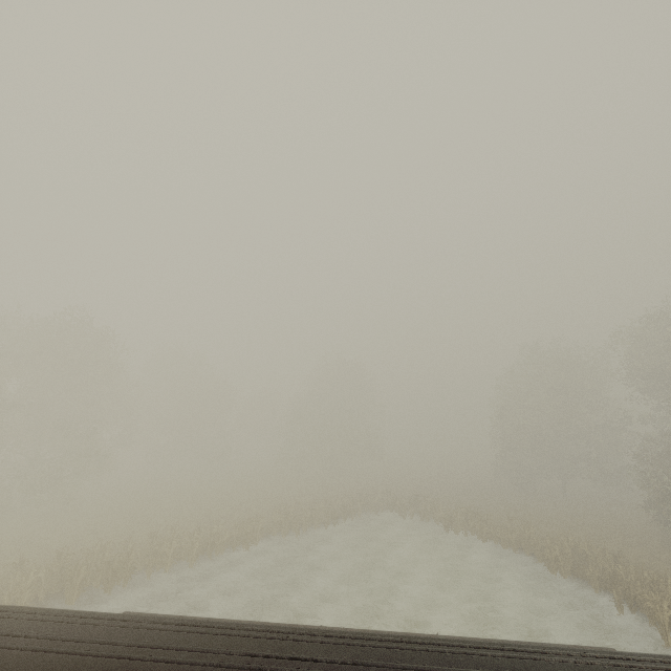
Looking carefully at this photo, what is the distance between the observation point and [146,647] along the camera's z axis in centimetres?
436

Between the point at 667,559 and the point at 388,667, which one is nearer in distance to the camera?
the point at 388,667

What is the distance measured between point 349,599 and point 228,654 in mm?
16346

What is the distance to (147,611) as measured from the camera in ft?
50.4

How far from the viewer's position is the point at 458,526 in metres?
27.2

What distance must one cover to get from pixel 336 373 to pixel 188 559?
34.1 m

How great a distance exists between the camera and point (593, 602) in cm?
1728

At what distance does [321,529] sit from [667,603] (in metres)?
20.4

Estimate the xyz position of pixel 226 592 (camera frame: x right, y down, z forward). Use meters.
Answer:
(-5.59, 13.27, 17.30)

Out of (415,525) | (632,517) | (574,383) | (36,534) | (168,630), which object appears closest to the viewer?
(168,630)

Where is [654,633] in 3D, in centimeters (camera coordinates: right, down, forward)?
(1401, 1309, 1472)

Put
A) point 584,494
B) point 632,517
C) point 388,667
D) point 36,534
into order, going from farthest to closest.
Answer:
point 584,494 > point 632,517 > point 36,534 > point 388,667

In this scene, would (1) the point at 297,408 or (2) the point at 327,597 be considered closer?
(2) the point at 327,597

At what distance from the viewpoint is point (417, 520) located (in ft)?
99.8

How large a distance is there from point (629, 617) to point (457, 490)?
88.0 ft

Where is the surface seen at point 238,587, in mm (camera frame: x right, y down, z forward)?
(-5162, 13422, 17859)

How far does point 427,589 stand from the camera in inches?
738

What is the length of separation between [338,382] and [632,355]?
114ft

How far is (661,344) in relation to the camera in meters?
24.7

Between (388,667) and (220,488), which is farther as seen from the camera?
(220,488)

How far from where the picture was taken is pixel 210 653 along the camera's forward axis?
429 cm
